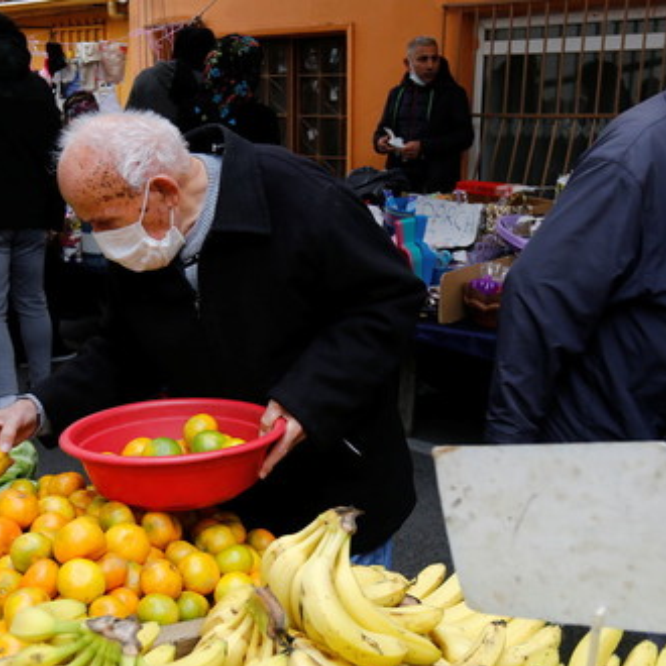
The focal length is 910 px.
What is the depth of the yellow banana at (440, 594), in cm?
189.6
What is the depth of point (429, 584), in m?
1.95
